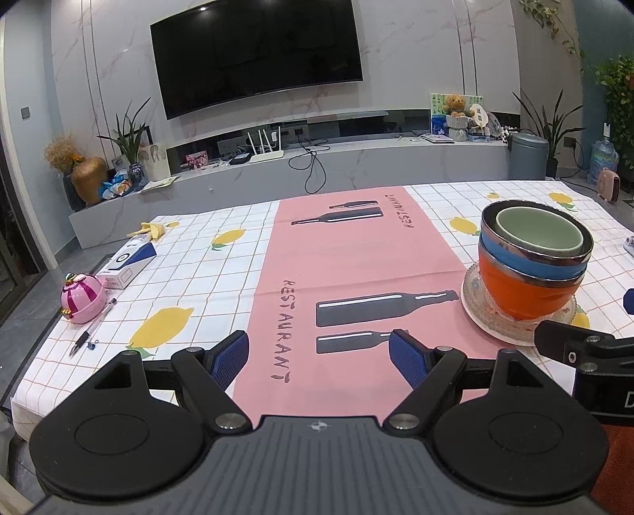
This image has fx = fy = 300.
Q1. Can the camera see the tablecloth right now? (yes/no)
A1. Yes

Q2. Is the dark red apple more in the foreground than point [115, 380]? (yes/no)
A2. I can't answer that: there isn't a dark red apple in the photo.

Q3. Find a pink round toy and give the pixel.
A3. [83, 295]

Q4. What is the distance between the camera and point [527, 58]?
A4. 124.0 centimeters from the camera.

